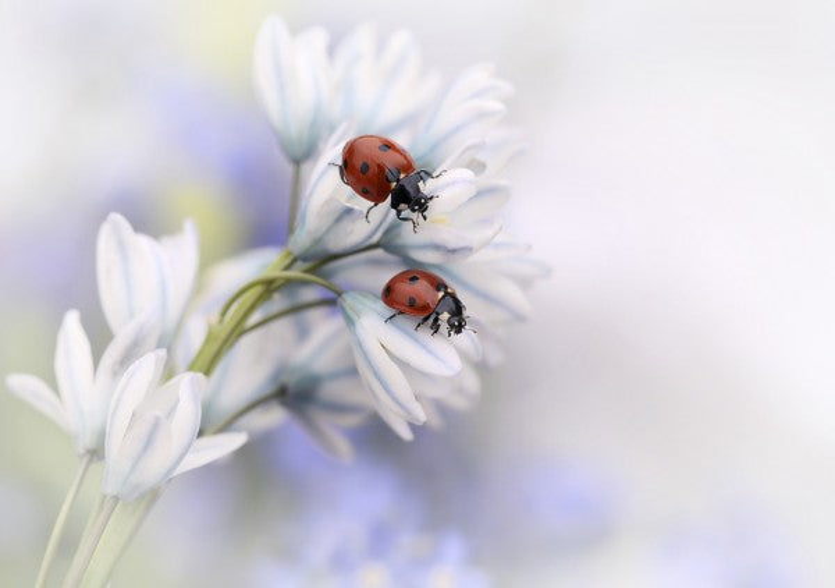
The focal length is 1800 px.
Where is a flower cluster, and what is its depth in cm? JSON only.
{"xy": [447, 230], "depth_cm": 12.3}
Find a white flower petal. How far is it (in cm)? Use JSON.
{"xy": [292, 84], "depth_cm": 13.4}
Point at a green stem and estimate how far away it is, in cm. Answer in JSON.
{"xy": [234, 321], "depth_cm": 12.5}
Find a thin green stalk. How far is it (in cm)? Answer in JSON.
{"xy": [277, 283], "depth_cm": 12.7}
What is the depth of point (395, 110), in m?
0.139
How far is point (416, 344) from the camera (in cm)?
12.3
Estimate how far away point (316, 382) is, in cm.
14.0
